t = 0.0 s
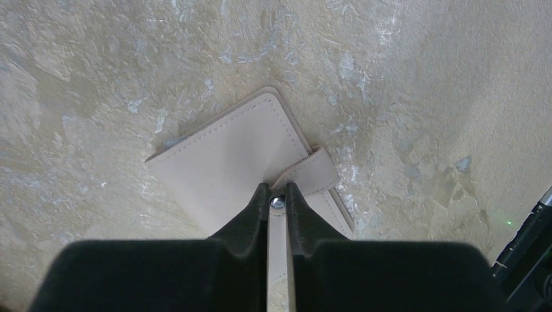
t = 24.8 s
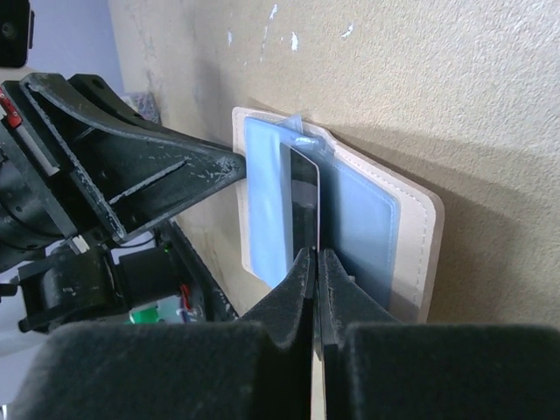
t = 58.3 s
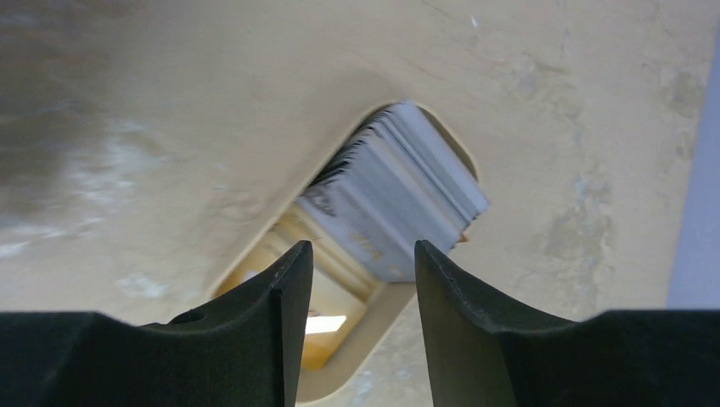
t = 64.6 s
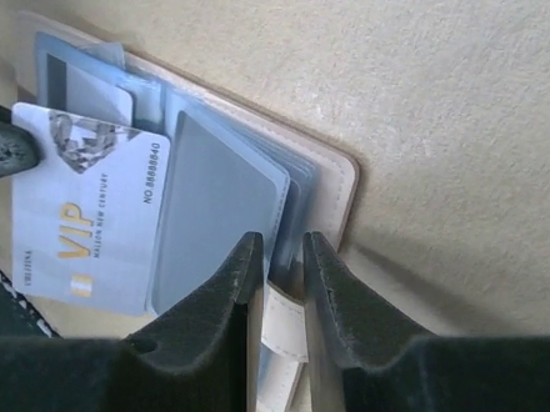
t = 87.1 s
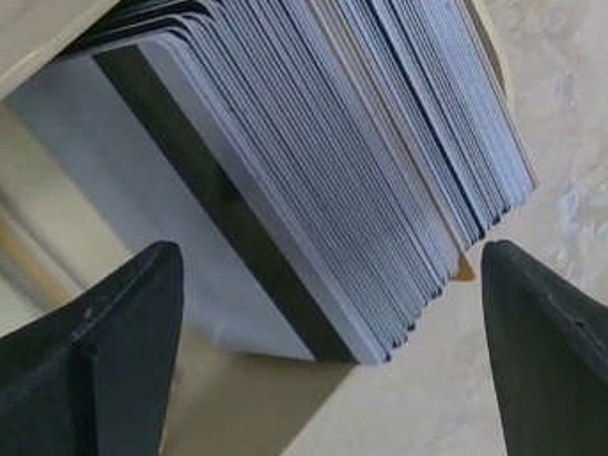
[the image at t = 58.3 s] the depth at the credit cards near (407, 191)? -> 20.3 centimeters
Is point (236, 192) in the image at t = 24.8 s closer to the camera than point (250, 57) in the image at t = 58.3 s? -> no
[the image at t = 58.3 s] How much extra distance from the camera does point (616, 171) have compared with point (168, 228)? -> 12.7 centimeters
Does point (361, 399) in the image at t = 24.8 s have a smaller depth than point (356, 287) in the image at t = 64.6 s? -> yes
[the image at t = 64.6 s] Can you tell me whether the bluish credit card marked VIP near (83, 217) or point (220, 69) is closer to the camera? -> point (220, 69)
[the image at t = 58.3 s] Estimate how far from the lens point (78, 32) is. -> 18.8 centimeters
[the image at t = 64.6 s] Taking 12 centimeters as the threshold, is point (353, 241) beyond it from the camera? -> yes
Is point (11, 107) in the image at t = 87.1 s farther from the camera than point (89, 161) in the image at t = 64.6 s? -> no
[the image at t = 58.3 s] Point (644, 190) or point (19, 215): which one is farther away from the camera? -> point (644, 190)
